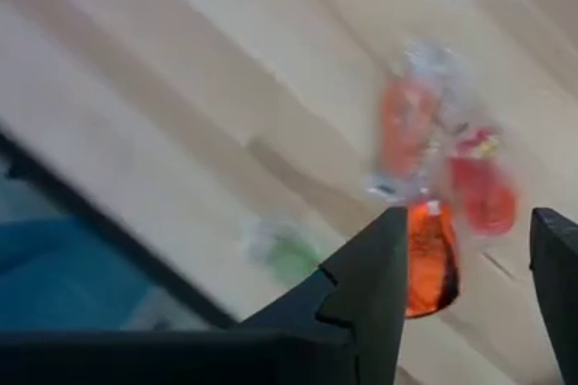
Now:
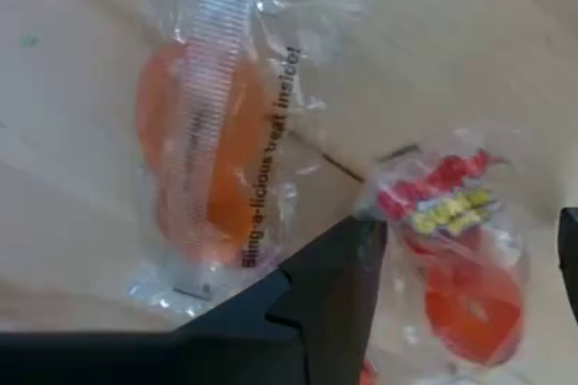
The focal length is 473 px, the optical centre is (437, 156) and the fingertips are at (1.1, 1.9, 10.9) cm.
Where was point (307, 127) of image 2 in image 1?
[440, 116]
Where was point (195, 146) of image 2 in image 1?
[403, 121]
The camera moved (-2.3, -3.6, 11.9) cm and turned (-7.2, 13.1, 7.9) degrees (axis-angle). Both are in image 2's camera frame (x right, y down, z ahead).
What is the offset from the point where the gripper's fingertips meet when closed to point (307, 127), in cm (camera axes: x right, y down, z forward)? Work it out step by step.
Same point in image 1: (440, 116)
Lens distortion: small
With the camera's turn undone = (440, 116) rotated by (7.2, -13.1, -7.9) degrees = (319, 61)
Disparity in y = 61 - 127 = -66 px
Pixels from centre = 61 - 156 = -95 px
Depth = (focal length × move down - pixels from centre × move ahead) / disparity = (473 × (-3.6) - (-95) × 11.9) / (-66) = (-1702.8 - (-1130.5)) / (-66) = -572.3 / (-66) = 8.7 cm
Right of the camera = (x - centre x) × depth / focal length = (307 - 437) × 8.7 / 473 = -2.4 cm
Down from the camera = (y - centre y) × depth / focal length = (127 - 156) × 8.7 / 473 = -0.5 cm
From the fingertips = (right, down, depth) - fingertips = (-2.4, -0.5, 8.7) - (1.1, 1.9, 10.9) = (-3.5, -2.4, -2.2) cm
Would closing now pinch that exact spot? no
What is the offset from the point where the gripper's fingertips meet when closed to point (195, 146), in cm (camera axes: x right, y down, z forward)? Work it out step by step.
Same point in image 1: (403, 121)
Lens distortion: small
With the camera's turn undone = (403, 121) rotated by (7.2, -13.1, -7.9) degrees = (280, 70)
Disparity in x = 280 - 195 = 85 px
Pixels from centre = 280 - 437 = -157 px
Depth = (focal length × move right - pixels from centre × move ahead) / disparity = (473 × (-2.3) - (-157) × 11.9) / 85 = (-1087.9 - (-1868.3)) / 85 = 780.4 / 85 = 9.2 cm
Right of the camera = (x - centre x) × depth / focal length = (195 - 437) × 9.2 / 473 = -4.7 cm
Down from the camera = (y - centre y) × depth / focal length = (146 - 156) × 9.2 / 473 = -0.2 cm
From the fingertips = (right, down, depth) - fingertips = (-4.7, -0.2, 9.2) - (1.1, 1.9, 10.9) = (-5.8, -2.1, -1.7) cm
Would closing now pinch that exact spot? no
